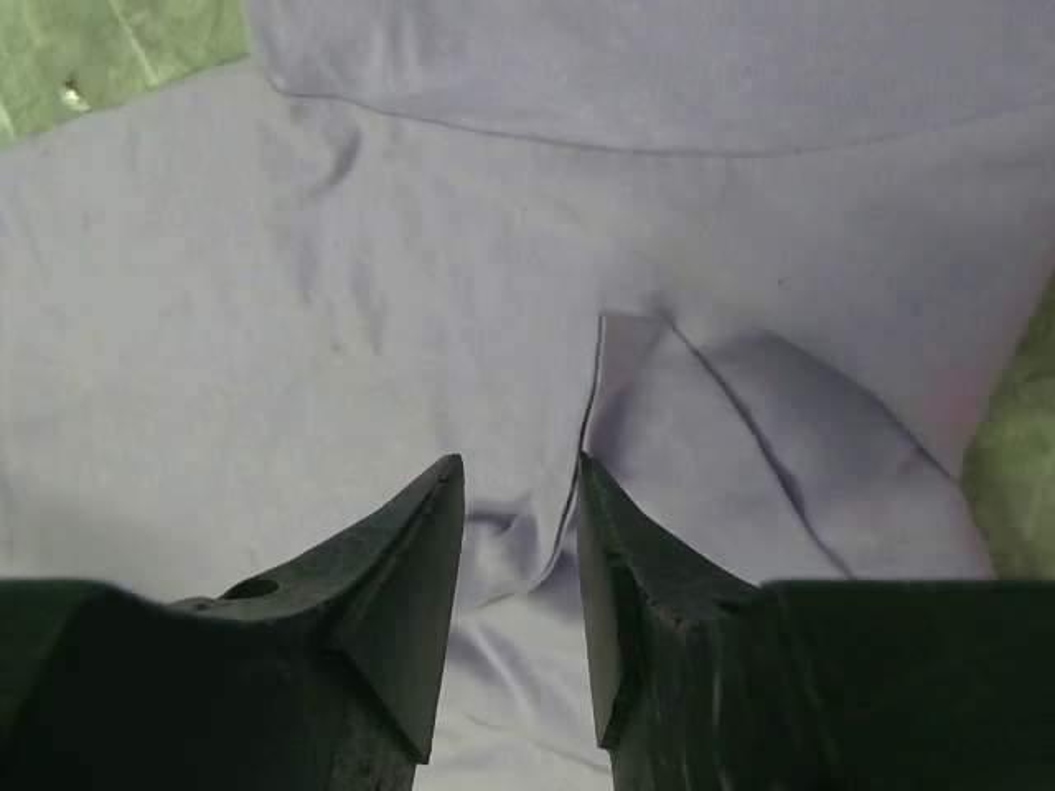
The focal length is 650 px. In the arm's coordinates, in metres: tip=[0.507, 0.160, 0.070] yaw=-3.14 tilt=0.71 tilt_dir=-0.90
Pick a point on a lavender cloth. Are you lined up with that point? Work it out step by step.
Lavender cloth: pixel (412, 295)
Where the gripper would land if lowered vertically: (606, 402)
Error right in the image ≈ -0.069 m
Error up in the image ≈ 0.026 m
Image right, in the arm's axes = (cos(yaw), sin(yaw)) = (cos(-3.14), sin(-3.14)) = (-1.000, -0.002)
Image up, in the arm's axes = (-sin(yaw), cos(yaw)) = (0.002, -1.000)
Move = error right × image right + error up × image up = -0.069 × (-1.000, -0.002) + 0.026 × (0.002, -1.000) = (0.069, -0.026) m
Goal = tip + move = (0.507, 0.160) + (0.069, -0.026) = (0.576, 0.134) m
Length of the move = √(0.069² + (-0.026)²) = 0.074 m
Lined up (within 0.02 m)? 0.074 ≥ 0.02, so no
